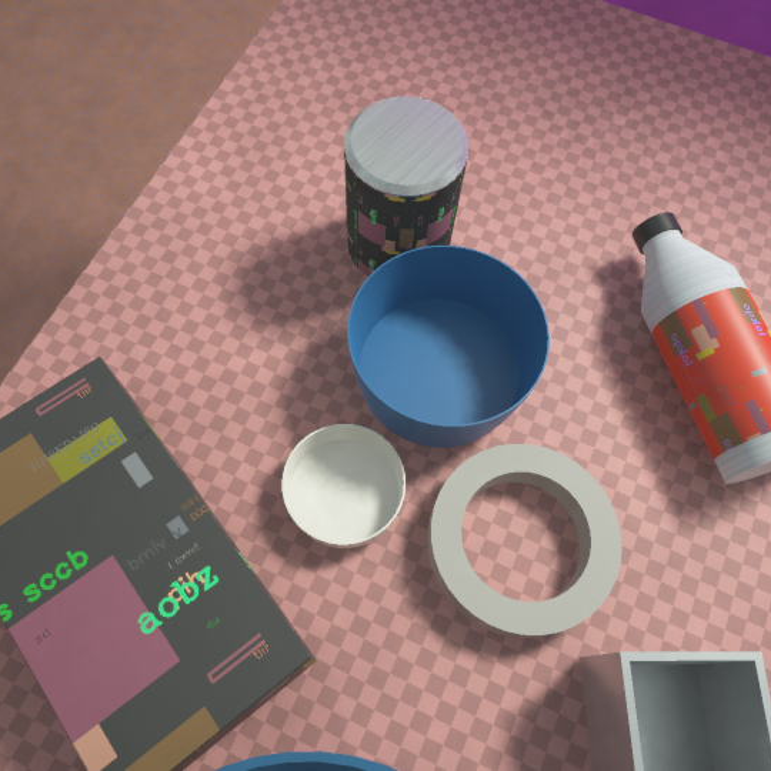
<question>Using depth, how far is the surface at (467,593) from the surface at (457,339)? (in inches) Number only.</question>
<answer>6.8</answer>
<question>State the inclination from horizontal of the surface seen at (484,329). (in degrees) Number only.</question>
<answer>0</answer>
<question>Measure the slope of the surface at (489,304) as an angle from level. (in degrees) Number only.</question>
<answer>82</answer>
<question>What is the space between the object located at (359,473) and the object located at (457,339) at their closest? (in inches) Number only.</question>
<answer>0.4</answer>
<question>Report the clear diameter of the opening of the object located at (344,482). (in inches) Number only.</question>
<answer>2.8</answer>
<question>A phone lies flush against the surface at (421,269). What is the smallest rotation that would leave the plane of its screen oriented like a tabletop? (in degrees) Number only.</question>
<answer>84</answer>
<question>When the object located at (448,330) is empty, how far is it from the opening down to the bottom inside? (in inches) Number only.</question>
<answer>2.2</answer>
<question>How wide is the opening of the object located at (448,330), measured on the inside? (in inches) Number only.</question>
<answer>4.7</answer>
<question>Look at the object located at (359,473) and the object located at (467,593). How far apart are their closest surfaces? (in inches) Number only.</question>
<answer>0.7</answer>
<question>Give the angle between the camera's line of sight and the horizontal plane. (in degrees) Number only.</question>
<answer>67</answer>
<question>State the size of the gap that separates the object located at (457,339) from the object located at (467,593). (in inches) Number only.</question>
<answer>0.4</answer>
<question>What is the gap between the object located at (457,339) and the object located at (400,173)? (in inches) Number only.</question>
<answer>0.2</answer>
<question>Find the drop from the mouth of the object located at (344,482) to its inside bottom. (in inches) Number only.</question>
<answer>0.9</answer>
